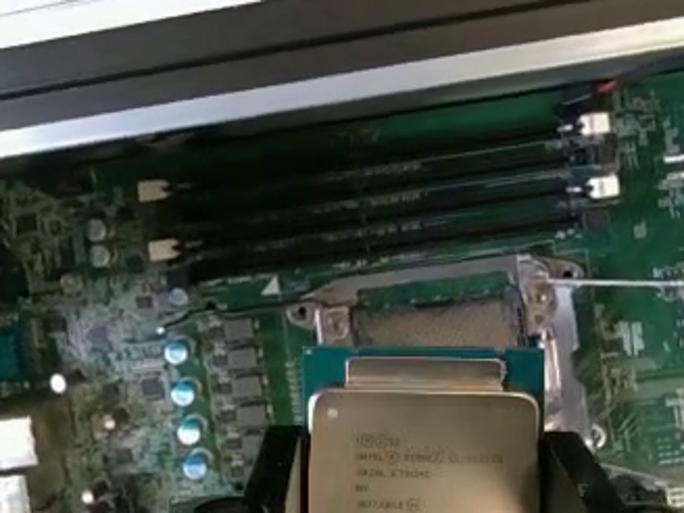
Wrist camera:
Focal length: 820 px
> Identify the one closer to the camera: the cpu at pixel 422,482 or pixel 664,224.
cpu at pixel 422,482
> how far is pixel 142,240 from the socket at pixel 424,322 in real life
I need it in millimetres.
106
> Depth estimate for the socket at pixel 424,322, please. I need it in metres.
0.285
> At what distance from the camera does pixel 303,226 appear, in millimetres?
292
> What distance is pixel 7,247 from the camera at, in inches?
12.1
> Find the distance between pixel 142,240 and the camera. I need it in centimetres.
30.0
